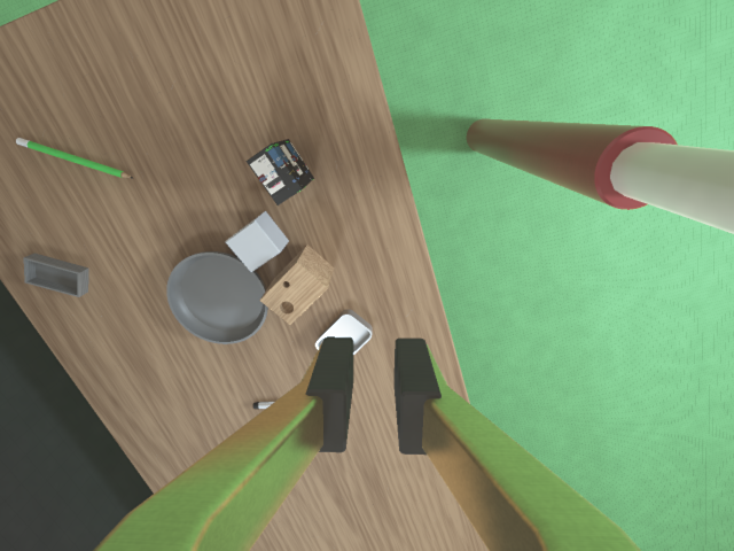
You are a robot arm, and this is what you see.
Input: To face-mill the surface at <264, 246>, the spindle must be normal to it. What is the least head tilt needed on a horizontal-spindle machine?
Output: Approximately 89 deg.
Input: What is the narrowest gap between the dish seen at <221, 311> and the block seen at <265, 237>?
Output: Approximately 1.0 centimetres.
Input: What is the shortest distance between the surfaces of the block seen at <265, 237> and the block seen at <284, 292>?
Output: Approximately 1.9 centimetres.
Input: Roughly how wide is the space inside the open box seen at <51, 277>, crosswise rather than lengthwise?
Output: Approximately 3.2 centimetres.
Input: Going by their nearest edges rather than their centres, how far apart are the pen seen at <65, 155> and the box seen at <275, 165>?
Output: Approximately 16.6 centimetres.
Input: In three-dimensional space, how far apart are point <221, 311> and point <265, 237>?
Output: Approximately 15.2 centimetres.
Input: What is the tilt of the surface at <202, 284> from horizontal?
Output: Approximately 0 deg.
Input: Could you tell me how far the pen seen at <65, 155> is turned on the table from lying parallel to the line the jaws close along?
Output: Approximately 18 deg.
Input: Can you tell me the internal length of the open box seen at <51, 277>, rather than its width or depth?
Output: Approximately 6.6 centimetres.
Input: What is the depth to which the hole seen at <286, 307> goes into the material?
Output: Approximately 0.9 centimetres.
